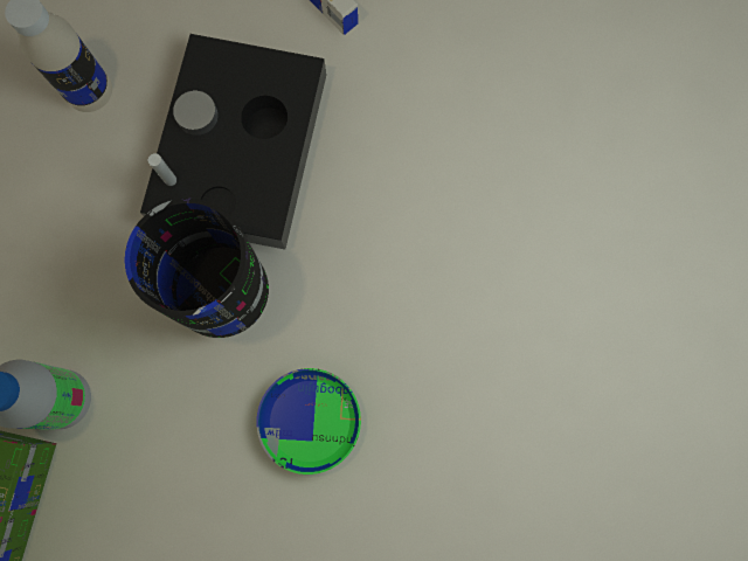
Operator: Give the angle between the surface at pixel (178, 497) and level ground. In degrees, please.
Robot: 0°
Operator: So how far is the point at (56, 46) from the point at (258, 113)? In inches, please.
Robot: 7.4 inches
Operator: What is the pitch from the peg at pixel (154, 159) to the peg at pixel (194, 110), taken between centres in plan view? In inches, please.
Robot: 2.6 inches
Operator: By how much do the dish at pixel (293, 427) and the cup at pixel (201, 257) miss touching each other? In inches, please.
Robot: 2.2 inches
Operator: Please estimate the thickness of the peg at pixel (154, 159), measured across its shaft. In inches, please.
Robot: 0.4 inches
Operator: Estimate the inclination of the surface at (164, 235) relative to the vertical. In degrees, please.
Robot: 0°
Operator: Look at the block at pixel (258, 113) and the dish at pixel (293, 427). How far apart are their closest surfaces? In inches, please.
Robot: 4.5 inches
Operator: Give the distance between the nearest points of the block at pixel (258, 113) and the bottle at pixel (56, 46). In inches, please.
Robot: 2.8 inches
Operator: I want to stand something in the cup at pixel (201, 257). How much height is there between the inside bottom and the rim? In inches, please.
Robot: 5.2 inches
